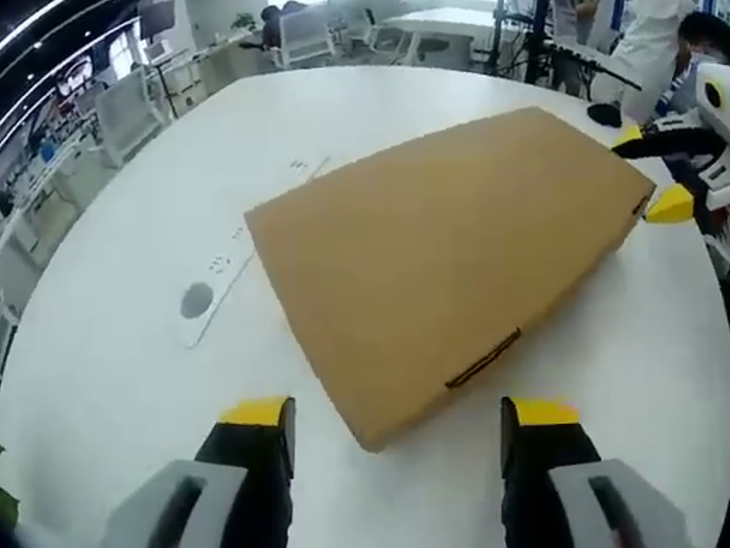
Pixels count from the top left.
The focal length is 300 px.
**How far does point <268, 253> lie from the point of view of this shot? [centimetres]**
15.8 centimetres

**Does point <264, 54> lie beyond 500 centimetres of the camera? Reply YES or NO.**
NO

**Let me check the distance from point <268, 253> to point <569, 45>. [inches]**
31.7 inches

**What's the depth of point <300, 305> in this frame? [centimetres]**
13.7 centimetres

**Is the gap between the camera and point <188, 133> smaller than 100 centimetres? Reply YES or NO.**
YES

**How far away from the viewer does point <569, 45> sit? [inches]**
16.7 inches

